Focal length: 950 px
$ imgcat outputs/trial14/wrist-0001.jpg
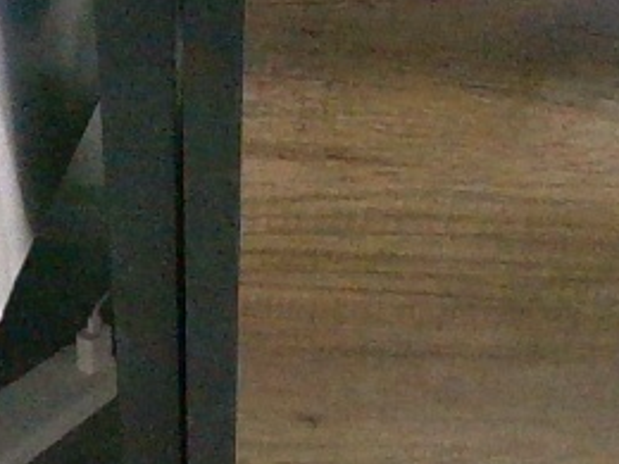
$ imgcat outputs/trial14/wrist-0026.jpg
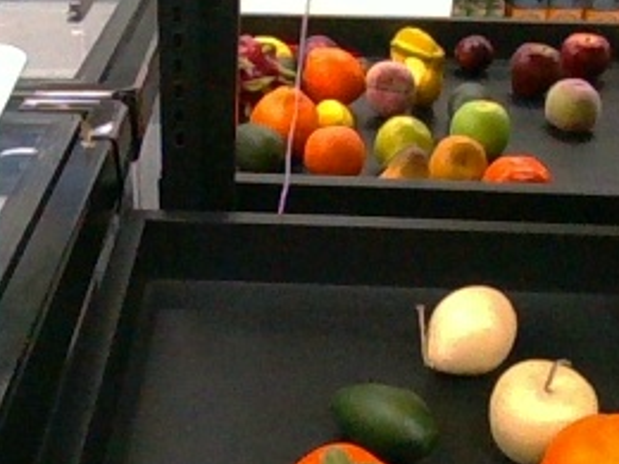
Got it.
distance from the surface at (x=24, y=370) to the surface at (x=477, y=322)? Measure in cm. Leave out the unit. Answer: 41.8
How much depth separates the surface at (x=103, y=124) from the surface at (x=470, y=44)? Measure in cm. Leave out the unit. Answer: 77.0
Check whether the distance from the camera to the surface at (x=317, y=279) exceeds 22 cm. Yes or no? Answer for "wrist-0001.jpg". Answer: yes
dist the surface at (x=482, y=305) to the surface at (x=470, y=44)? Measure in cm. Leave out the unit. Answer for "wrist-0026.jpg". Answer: 97.6
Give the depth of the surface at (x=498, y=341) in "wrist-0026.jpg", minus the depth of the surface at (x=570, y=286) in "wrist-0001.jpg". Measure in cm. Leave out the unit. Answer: 35.0
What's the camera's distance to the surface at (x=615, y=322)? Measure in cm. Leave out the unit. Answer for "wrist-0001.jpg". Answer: 51.1
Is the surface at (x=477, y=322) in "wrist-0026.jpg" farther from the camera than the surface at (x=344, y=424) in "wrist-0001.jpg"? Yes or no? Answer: yes
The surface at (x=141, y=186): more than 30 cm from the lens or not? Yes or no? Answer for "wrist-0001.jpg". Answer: yes
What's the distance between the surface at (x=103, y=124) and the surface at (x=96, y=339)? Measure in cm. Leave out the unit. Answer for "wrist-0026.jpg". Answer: 28.7
